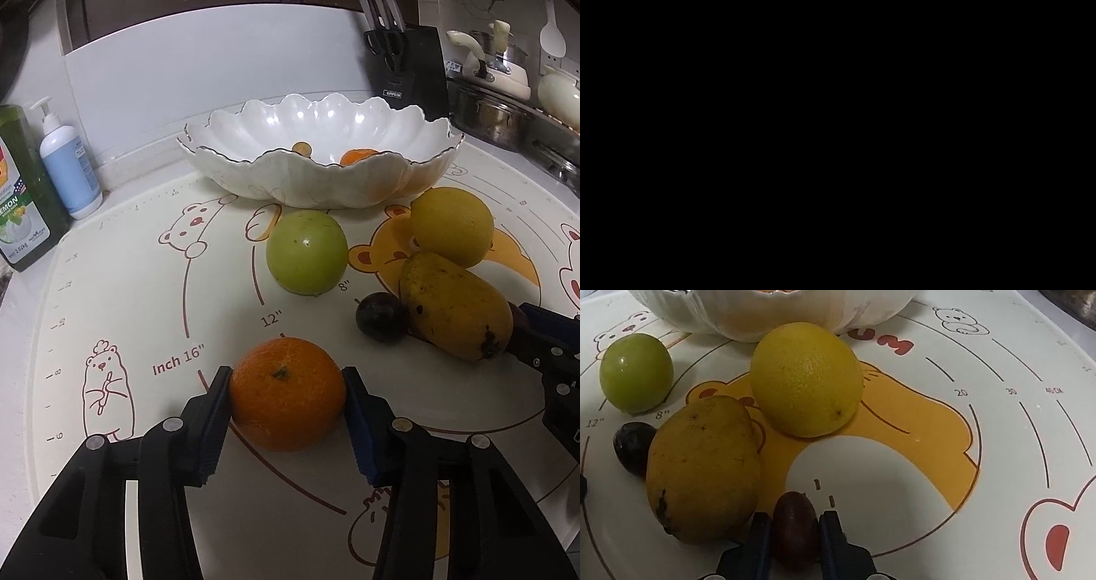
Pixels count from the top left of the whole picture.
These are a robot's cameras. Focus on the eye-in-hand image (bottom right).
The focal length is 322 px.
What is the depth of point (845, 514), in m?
0.138
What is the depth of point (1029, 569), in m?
0.111
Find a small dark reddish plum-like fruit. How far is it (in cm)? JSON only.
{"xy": [796, 529], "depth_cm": 11.1}
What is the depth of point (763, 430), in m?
0.172
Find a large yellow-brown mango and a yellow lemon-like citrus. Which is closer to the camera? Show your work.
Large yellow-brown mango: pixel (704, 470), depth ≈ 11.0 cm
Yellow lemon-like citrus: pixel (806, 379), depth ≈ 13.6 cm
Comparison: 11.0 < 13.6
Closer to the camera: large yellow-brown mango
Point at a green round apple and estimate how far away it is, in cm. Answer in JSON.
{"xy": [636, 372], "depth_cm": 16.2}
